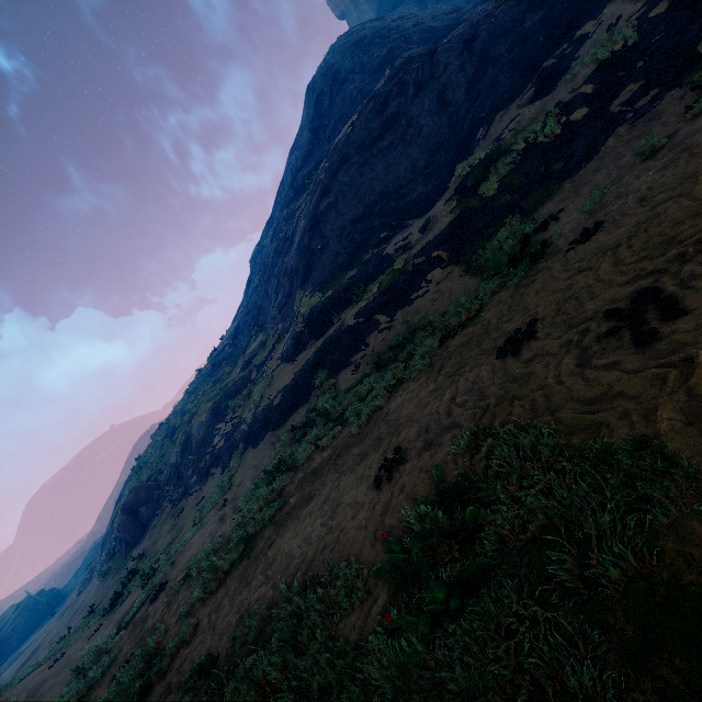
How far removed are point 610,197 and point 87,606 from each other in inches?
1270

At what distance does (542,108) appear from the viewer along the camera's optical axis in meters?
12.3

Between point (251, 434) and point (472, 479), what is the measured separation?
15.0 m

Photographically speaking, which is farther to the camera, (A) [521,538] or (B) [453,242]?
(B) [453,242]

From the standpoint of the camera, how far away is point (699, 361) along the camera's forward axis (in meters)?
2.57

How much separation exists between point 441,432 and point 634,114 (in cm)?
1013

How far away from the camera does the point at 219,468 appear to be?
18453 millimetres

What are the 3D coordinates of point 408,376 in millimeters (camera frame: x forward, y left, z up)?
(7820, -1283, -574)

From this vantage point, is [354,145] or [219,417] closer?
[354,145]

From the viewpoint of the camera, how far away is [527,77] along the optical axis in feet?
46.9

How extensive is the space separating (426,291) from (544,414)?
8.54m

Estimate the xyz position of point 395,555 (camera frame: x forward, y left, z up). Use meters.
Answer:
(3.01, -0.38, -1.75)

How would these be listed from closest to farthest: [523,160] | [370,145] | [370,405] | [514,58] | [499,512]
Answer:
[499,512], [370,405], [523,160], [514,58], [370,145]

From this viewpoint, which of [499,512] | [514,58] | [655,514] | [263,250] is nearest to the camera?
[655,514]

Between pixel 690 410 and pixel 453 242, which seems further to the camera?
pixel 453 242

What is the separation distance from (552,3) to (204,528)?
24.2m

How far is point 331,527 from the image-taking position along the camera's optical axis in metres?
5.05

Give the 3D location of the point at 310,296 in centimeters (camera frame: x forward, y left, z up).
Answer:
(1884, 215, 291)

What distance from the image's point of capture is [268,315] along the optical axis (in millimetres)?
28922

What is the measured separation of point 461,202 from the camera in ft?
41.4

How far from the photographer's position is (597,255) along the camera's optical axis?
17.6ft

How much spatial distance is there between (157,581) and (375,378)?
9.51 m

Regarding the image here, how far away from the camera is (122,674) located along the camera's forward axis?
6.74 metres
